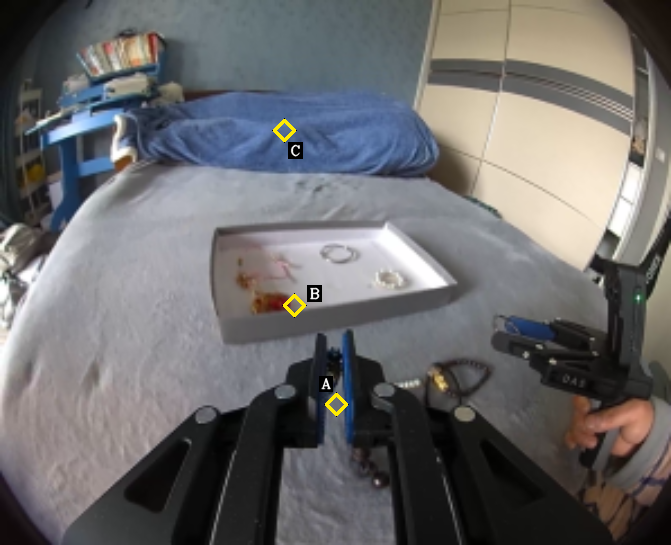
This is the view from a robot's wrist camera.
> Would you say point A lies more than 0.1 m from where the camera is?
Yes
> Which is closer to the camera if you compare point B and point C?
Point B
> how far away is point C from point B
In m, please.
0.852 m
